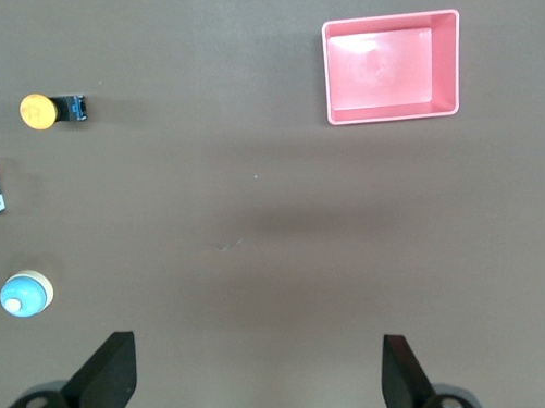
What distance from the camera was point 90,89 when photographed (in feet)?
1.756

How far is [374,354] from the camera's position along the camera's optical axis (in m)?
0.622

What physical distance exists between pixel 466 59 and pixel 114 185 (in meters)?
0.478

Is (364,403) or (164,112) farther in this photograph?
(364,403)

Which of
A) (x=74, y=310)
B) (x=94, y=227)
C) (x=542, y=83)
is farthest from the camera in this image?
(x=74, y=310)

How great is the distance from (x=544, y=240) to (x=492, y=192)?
0.348 ft

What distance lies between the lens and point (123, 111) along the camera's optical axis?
0.541 m

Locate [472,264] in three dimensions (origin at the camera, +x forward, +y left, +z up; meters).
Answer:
(0.573, -0.278, -0.085)

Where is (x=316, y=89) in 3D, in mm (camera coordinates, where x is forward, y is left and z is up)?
(519, -54, 142)

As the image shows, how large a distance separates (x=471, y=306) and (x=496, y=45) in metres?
0.354

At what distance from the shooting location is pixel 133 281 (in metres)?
0.610

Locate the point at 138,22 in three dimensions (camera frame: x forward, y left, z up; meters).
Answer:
(0.508, 0.162, 0.220)

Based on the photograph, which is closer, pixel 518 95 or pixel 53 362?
pixel 518 95

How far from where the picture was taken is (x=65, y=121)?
0.548 meters

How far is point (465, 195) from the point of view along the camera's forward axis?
1.791 ft

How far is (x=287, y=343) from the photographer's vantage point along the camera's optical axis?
2.051 feet

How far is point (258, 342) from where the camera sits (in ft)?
2.059

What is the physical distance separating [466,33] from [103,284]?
586 millimetres

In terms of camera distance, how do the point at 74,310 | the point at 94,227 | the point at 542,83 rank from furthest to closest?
the point at 74,310, the point at 94,227, the point at 542,83

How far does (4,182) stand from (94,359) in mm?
546

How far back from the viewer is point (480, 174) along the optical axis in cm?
53.7

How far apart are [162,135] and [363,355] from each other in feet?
1.395

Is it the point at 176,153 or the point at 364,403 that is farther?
the point at 364,403
